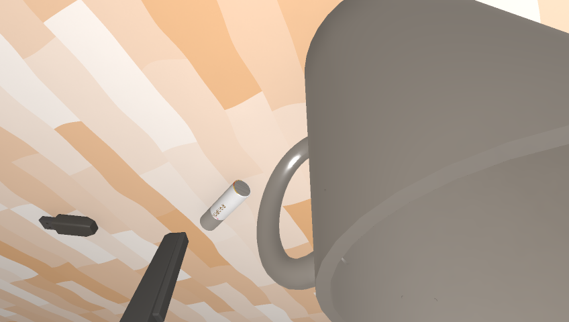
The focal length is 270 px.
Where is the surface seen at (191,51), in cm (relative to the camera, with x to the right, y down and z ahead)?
(-4.7, -5.5, 13.8)

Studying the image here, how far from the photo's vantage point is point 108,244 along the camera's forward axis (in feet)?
0.826

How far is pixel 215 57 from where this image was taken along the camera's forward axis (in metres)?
0.139

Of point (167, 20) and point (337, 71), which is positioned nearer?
point (337, 71)

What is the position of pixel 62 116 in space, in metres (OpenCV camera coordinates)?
(-0.135, -0.027, 0.165)

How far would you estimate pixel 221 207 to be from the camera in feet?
0.631

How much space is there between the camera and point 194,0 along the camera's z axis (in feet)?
0.404

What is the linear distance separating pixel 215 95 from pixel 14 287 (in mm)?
368

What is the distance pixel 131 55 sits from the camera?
5.51 inches

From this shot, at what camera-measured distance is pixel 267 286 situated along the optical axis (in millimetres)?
292

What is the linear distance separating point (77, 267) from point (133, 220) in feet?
0.395

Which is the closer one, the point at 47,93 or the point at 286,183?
the point at 286,183

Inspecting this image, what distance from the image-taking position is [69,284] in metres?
0.305

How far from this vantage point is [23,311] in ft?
1.184

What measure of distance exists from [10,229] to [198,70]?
9.71 inches

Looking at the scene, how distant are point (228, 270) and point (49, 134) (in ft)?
0.610

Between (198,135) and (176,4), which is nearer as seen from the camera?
(176,4)
